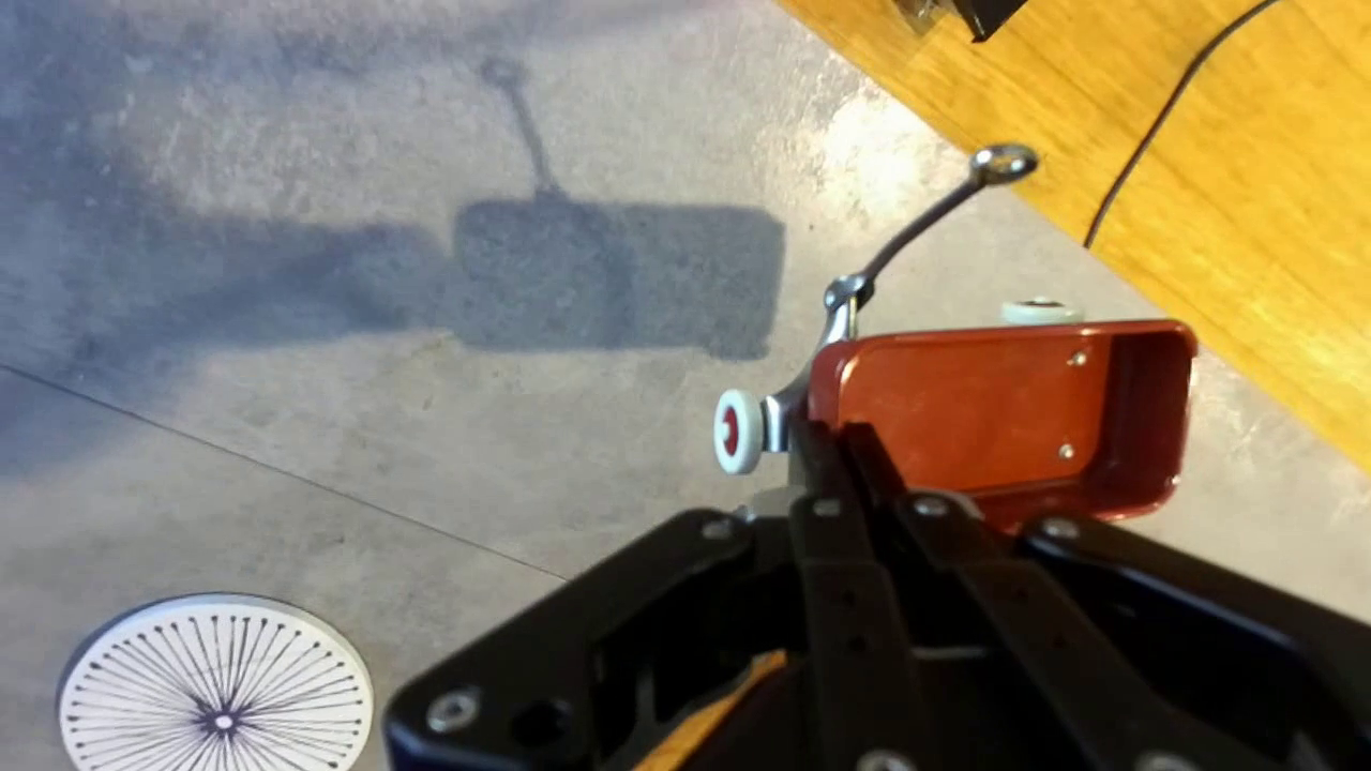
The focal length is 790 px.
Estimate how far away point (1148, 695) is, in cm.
7.8
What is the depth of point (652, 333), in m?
0.290
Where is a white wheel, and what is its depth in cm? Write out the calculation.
Location: (740, 429)
Endpoints: (739, 390), (739, 474)
Apparent size = 474 - 390 = 84 px
Actual size ≈ 2.2 cm
Depth = focal length * actual size / apparent size = 790 * 2.2 / 84 = 20.7 cm
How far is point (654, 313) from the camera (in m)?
0.288
